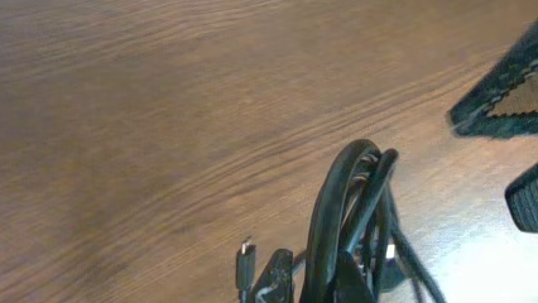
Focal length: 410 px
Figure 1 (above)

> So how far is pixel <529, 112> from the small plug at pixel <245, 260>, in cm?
about 23.5 cm
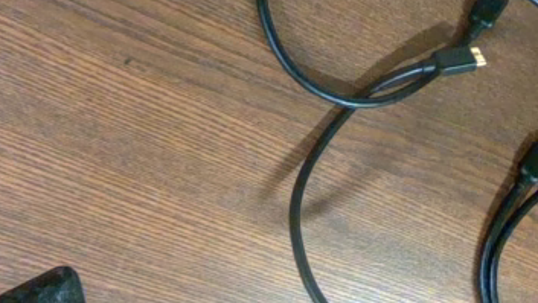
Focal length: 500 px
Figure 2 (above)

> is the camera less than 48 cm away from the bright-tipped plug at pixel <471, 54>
yes
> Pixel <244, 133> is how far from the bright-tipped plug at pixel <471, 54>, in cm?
about 13.5 cm
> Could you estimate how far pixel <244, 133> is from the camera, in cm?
about 25.0 cm
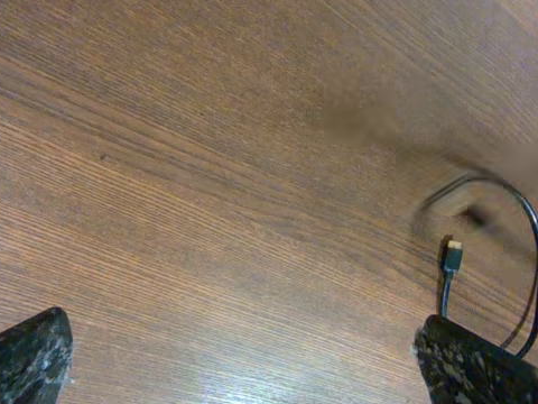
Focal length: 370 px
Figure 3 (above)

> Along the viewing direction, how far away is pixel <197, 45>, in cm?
about 24.1 cm
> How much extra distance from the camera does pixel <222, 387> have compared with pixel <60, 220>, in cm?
about 4.7 cm
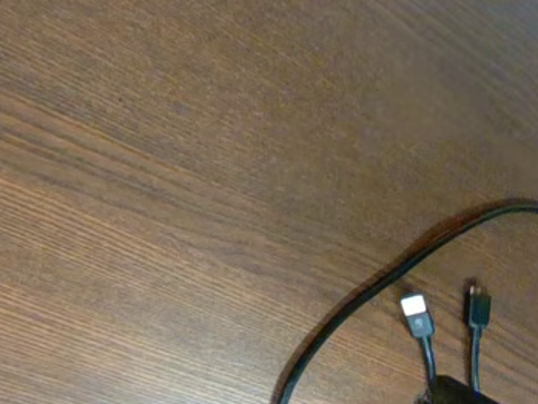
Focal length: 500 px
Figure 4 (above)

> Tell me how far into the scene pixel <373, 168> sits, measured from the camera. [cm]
about 31.6 cm
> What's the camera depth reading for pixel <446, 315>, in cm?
about 34.7 cm
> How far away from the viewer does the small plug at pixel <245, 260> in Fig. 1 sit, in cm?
about 34.0 cm
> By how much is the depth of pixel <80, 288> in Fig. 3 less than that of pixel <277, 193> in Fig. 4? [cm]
6.2 cm
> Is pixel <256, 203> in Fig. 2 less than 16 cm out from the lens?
no
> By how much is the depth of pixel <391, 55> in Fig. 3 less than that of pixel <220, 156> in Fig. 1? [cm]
6.6 cm
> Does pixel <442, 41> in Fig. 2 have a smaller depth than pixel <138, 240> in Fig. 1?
yes
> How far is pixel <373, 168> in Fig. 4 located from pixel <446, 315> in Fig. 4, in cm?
about 11.3 cm
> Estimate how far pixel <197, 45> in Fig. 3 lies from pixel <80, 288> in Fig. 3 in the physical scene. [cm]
about 17.4 cm
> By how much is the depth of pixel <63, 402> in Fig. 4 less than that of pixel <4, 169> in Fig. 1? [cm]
10.1 cm
